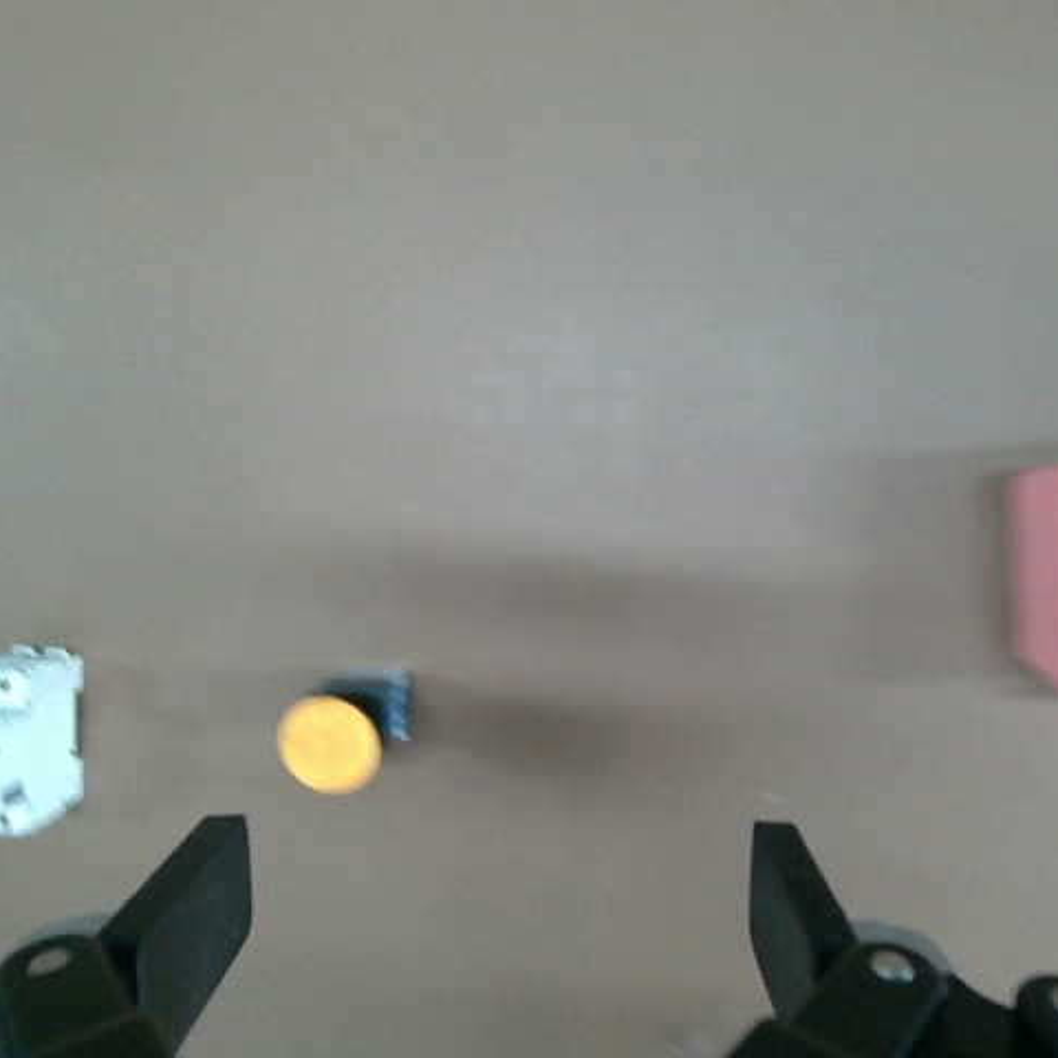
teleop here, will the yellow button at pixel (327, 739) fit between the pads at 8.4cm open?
yes
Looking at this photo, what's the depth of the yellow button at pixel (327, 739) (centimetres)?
Roughly 34.6cm.
